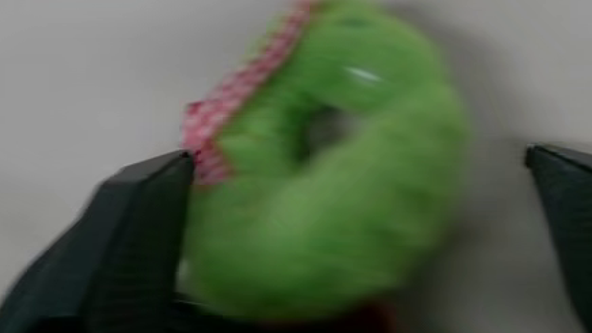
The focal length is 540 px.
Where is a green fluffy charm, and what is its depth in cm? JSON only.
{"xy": [302, 235], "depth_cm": 9.5}
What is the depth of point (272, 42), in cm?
12.1
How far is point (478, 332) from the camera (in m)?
0.099
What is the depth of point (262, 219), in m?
0.097
